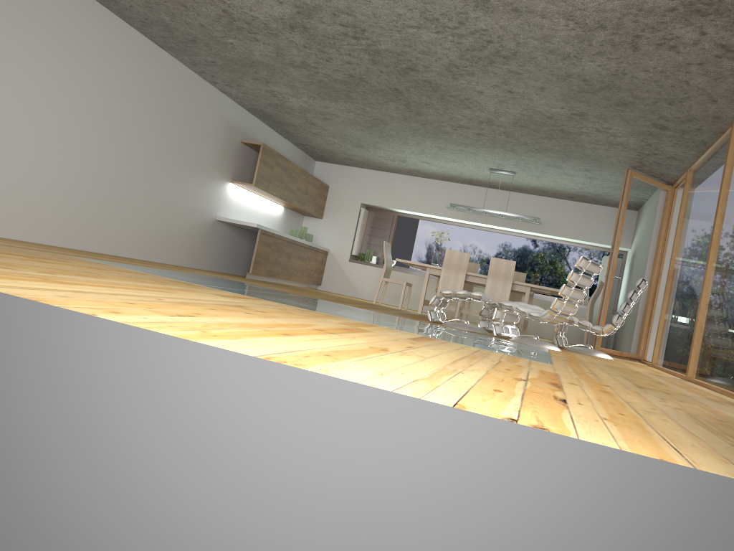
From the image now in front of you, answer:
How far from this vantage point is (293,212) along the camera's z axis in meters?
11.9

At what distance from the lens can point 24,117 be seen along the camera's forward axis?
18.7 feet

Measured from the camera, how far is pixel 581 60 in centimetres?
530

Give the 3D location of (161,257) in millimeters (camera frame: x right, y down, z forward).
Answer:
(-2626, 19, 8125)

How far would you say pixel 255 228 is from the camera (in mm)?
9387

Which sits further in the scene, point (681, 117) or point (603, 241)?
point (603, 241)

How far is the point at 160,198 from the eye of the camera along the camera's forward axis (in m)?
7.86

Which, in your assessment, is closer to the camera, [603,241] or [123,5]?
[123,5]

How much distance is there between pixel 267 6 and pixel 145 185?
9.76ft

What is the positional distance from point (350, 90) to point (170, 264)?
3.26 m

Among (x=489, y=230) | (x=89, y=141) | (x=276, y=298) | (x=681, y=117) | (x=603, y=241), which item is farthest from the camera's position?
(x=489, y=230)

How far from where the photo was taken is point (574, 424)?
164cm

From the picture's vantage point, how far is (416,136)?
8.95 metres

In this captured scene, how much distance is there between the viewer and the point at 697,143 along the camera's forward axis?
6.75m

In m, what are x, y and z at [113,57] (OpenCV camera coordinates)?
(-2.65, -2.07, 6.64)

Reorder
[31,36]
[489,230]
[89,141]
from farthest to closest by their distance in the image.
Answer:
[489,230]
[89,141]
[31,36]

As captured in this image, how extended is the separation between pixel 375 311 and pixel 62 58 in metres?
3.99

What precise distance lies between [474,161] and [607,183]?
77.5 inches

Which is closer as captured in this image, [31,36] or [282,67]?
[31,36]

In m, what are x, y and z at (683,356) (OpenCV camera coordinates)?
(3.09, 0.98, 6.21)

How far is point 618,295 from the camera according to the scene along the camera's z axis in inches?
325

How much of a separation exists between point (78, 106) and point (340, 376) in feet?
18.8

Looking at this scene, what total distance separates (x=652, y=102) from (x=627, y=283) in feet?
10.2
